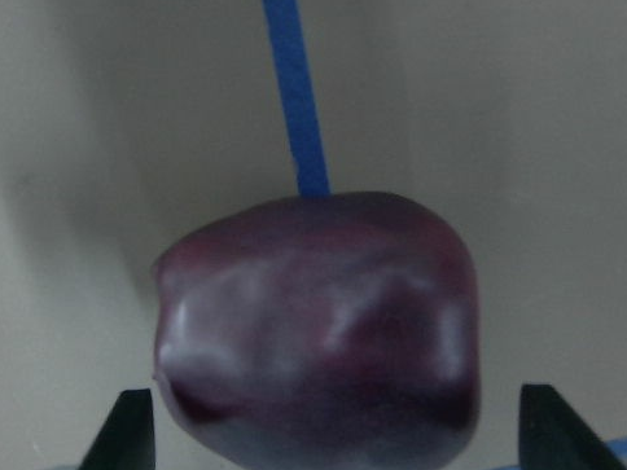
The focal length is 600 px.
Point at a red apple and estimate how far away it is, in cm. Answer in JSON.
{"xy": [318, 332], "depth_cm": 13.5}
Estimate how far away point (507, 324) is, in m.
0.208
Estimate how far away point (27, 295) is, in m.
0.185
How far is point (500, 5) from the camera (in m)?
0.179
